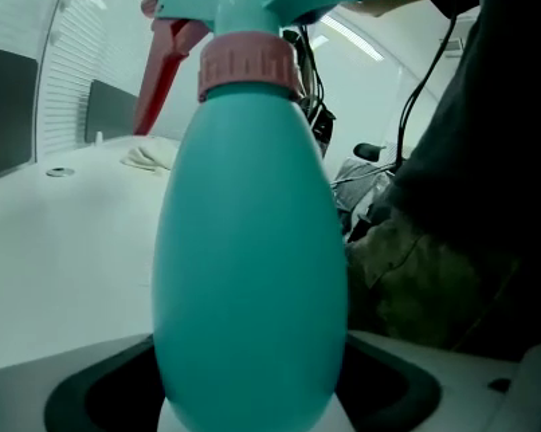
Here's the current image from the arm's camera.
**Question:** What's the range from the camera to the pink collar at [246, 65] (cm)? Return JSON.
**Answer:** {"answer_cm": 6.3}

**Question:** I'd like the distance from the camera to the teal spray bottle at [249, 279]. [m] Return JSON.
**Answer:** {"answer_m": 0.055}

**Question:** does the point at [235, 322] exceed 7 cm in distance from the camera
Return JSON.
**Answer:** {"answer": false}

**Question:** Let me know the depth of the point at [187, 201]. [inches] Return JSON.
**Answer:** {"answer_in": 2.4}

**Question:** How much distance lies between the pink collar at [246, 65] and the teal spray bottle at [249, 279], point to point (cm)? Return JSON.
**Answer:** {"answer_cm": 7.2}

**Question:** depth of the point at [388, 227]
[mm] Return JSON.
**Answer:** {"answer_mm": 196}

